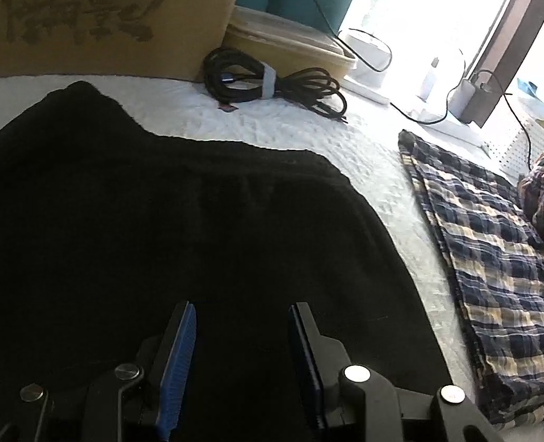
- Depth to the black garment at (117, 239), please. Give it in meters. Return JSON.
- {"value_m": 0.127}
- Which is nearest the camera out of pixel (98, 78) and pixel (506, 118)? Return JSON.
- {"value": "pixel (98, 78)"}
- What's the camera depth reading for pixel (438, 15) (meters)? Return JSON.
- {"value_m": 0.435}
- How far away from the viewer does pixel (303, 434) sit (meters)? Return JSON.
- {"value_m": 0.107}
- What distance is there between pixel (402, 89) and the black garment at (117, 239) (meters)? Return JSON.
- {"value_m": 0.487}
- Depth of pixel (402, 89) from the viewer (meters)? Return JSON.
- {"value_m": 0.459}
- I'd like to know which is nearer the camera: pixel (390, 173) or pixel (241, 135). Return JSON.
- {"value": "pixel (241, 135)"}
